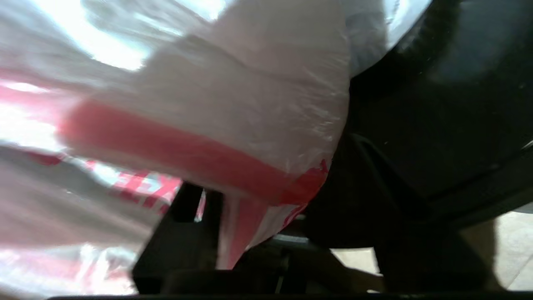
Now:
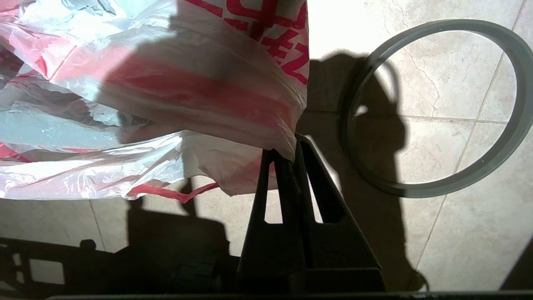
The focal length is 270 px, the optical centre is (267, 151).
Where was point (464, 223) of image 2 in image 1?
out of view
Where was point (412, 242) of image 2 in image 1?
[506, 259]
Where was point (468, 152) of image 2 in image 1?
out of view
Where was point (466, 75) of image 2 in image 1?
out of view
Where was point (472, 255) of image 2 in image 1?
out of view
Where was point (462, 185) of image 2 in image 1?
out of view
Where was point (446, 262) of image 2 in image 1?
out of view
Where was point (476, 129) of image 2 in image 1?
out of view
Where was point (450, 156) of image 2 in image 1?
out of view
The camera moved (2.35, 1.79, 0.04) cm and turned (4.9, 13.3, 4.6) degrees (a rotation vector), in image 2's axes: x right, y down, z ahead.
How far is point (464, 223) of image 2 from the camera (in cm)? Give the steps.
Match in image 1: out of view, so can't triangulate
Depth: about 46.1 cm
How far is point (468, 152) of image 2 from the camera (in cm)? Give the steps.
Match in image 1: out of view, so can't triangulate
Depth: about 40.3 cm
